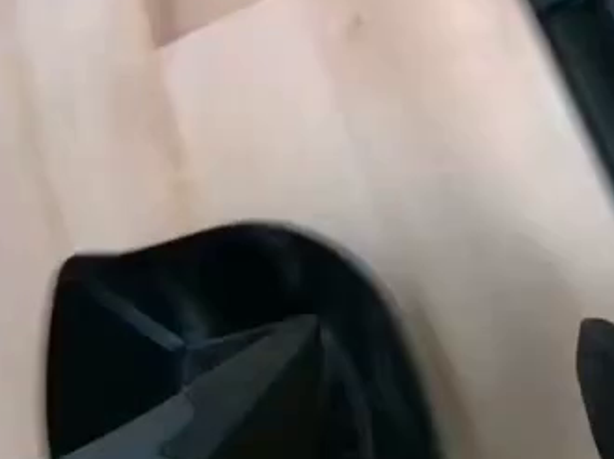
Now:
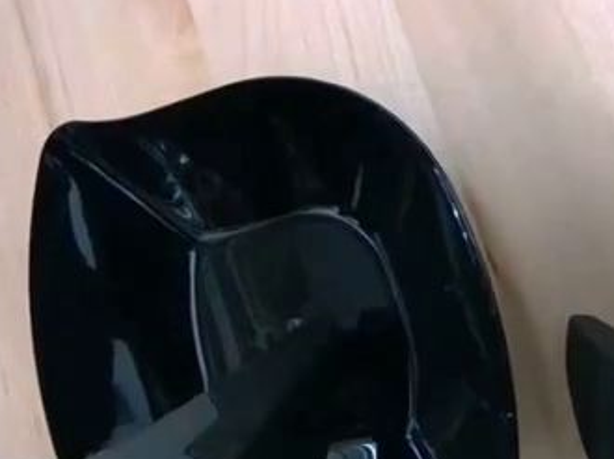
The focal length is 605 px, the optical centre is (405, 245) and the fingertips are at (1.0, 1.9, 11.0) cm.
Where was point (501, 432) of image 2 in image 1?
out of view
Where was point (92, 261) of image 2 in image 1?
[98, 367]
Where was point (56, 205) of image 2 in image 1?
[70, 322]
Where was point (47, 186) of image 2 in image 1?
[62, 305]
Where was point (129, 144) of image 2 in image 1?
[129, 273]
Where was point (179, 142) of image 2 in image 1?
[171, 271]
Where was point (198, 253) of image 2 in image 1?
[186, 359]
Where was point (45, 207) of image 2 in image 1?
[61, 322]
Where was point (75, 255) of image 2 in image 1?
[84, 363]
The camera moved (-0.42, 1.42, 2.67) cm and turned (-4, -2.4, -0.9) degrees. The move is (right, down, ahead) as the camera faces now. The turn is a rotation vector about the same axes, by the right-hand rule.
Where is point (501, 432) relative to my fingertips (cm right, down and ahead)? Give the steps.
Same point in image 1: out of view, so can't triangulate
Depth: about 9.9 cm
Right of the camera = (x - centre x) * depth / focal length = (501 - 405) * 9.9 / 605 = 1.6 cm
Down from the camera = (y - centre y) * depth / focal length = (432 - 245) * 9.9 / 605 = 3.1 cm
From the fingertips = (right, down, depth) - fingertips = (1.6, 3.1, 9.9) - (1.0, 1.9, 11.0) = (0.6, 1.2, -1.1) cm
Between the fingers? yes
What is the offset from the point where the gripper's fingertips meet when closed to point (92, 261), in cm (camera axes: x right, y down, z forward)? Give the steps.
Same point in image 1: (98, 367)
Lens distortion: small
With the camera's turn undone = (98, 367) rotated by (4, 2.4, 0.9) degrees = (131, 317)
Shift in y = 317 - 261 = 56 px
Pixels from centre = 317 - 245 = 72 px
Depth = (focal length * move down - pixels from centre * move ahead) / shift = (605 * 1.42 - 72 * 2.67) / 56 = (859.1 - 192.24) / 56 = 666.86 / 56 = 11.9 cm
Right of the camera = (x - centre x) * depth / focal length = (92 - 405) * 11.9 / 605 = -6.2 cm
Down from the camera = (y - centre y) * depth / focal length = (261 - 245) * 11.9 / 605 = 0.3 cm
From the fingertips = (right, down, depth) - fingertips = (-6.2, 0.3, 11.9) - (1.0, 1.9, 11.0) = (-7.2, -1.6, 0.9) cm
Between the fingers? no
